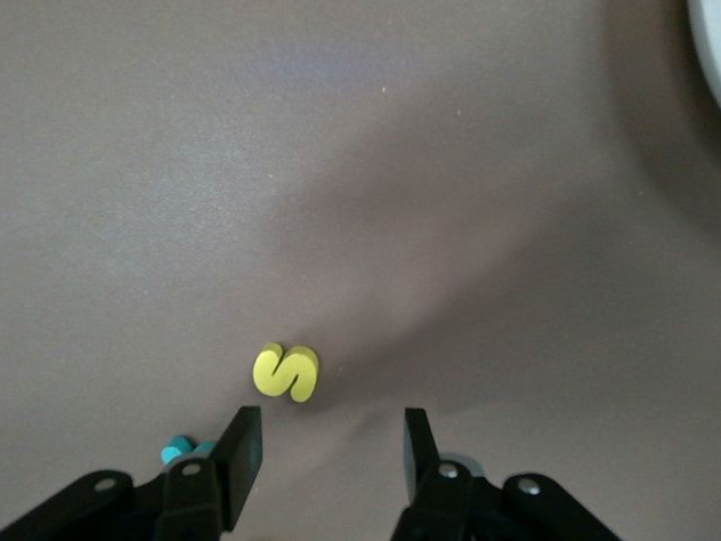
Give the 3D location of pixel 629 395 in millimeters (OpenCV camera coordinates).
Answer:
(111, 51, 179)

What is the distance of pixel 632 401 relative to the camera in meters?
0.180

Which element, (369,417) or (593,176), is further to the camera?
(369,417)

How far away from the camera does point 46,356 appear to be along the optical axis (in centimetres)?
18.0

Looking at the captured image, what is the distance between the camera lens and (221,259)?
17.1cm

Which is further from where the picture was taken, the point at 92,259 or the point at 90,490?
the point at 92,259

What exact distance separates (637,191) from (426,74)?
0.090 meters

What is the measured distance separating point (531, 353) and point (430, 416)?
0.048 metres

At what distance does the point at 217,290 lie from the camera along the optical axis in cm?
17.3

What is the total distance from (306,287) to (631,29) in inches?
5.83

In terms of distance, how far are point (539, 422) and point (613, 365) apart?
0.124ft

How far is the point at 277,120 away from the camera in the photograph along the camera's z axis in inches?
6.33

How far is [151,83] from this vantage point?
6.27 inches

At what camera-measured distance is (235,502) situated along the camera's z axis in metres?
0.127

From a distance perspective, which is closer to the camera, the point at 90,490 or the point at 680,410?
the point at 90,490

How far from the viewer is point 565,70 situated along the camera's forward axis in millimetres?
155

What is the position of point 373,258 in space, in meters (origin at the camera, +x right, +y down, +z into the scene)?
(0.005, -0.005, 0.170)
